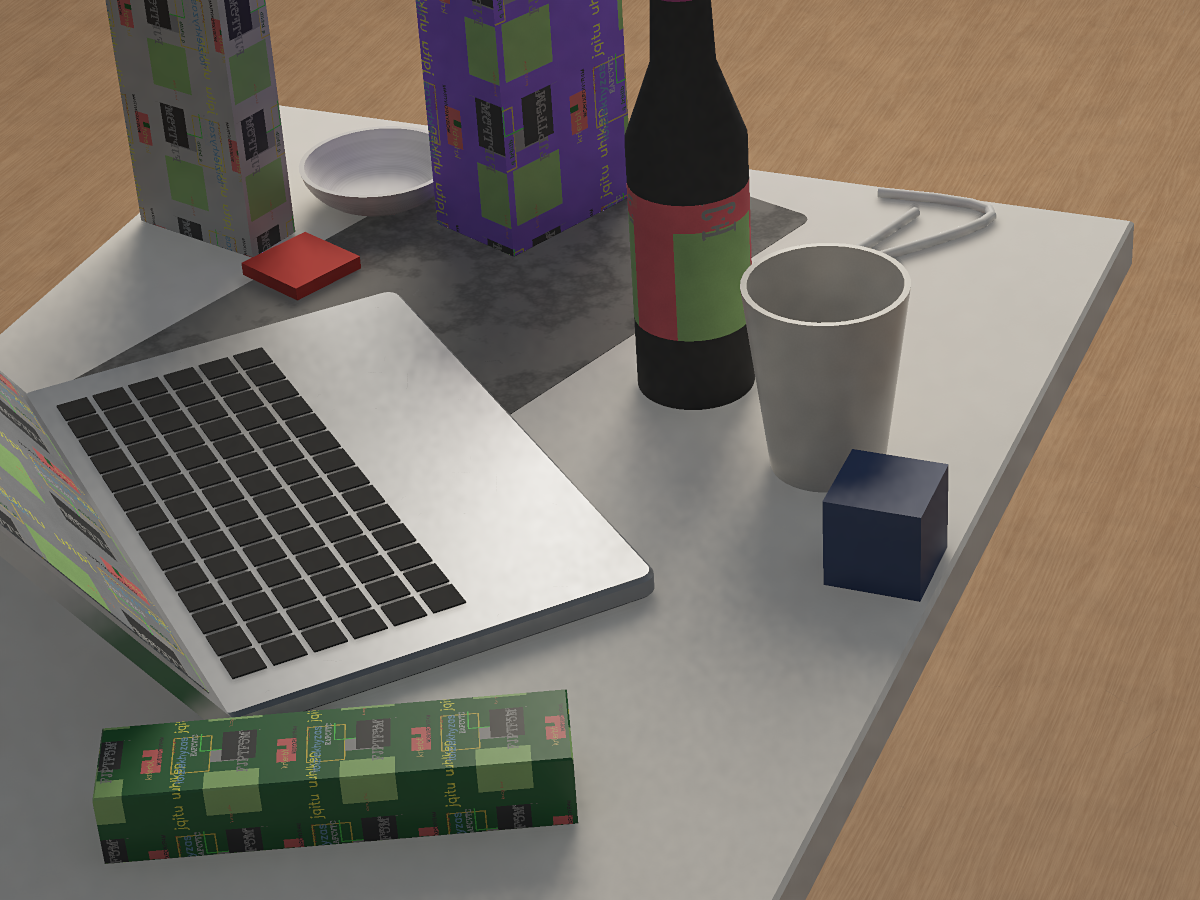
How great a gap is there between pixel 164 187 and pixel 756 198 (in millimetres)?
336

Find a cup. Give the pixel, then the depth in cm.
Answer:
(825,364), 126.8 cm

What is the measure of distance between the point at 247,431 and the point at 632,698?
0.935 feet

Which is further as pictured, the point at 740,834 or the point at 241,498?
the point at 241,498

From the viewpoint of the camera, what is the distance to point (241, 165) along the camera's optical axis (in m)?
1.52

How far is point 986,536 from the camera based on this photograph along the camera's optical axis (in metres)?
1.32

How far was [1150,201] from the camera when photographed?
351.4 centimetres

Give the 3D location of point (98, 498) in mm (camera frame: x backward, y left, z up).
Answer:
(-1325, 241, -23)

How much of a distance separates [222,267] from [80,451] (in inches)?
8.35

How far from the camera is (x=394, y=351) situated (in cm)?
142.8

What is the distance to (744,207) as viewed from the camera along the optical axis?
1.34 metres

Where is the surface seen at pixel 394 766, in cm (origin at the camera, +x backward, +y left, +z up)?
(-110.5, 8.2, -12.7)

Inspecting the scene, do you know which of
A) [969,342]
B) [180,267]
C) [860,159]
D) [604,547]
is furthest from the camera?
[860,159]

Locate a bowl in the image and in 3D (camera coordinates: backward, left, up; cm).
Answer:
(371, 170), at (-162.1, 13.4, 16.4)

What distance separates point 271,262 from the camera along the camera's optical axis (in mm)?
1527

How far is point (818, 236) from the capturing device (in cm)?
153.4

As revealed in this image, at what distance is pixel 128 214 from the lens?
11.944ft

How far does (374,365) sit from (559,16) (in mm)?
225

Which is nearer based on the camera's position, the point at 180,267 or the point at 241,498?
the point at 241,498
